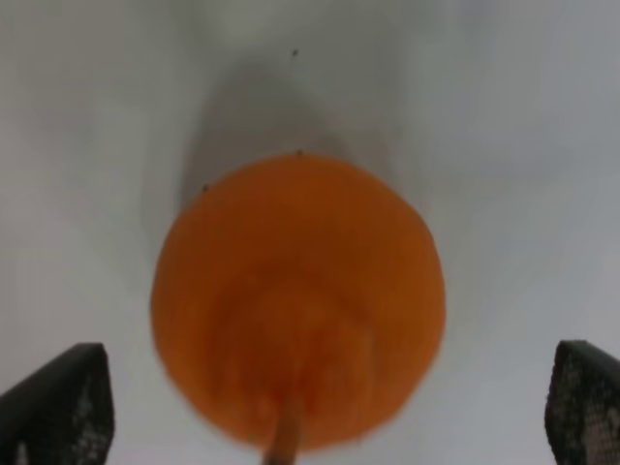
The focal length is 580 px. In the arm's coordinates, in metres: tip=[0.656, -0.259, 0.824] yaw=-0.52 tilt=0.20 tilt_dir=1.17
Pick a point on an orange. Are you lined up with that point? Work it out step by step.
Orange: pixel (297, 302)
Going straight down, the gripper lands at: (329, 354)
Offset right in the image ≈ -0.007 m
Offset up in the image ≈ 0.011 m
Image right, in the arm's axes = (cos(yaw), sin(yaw)) = (cos(-0.52), sin(-0.52)) = (0.868, -0.497)
Image up, in the arm's axes = (-sin(yaw), cos(yaw)) = (0.497, 0.868)
Move = offset right × image right + offset up × image up = -0.007 × (0.868, -0.497) + 0.011 × (0.497, 0.868) = (-0.001, 0.013) m
Target = tip + move = (0.656, -0.259) + (-0.001, 0.013) = (0.655, -0.246) m
Length of the move = √((-0.001)² + 0.013²) = 0.013 m
Lined up (within 0.02 m)? 0.013 < 0.02, so yes
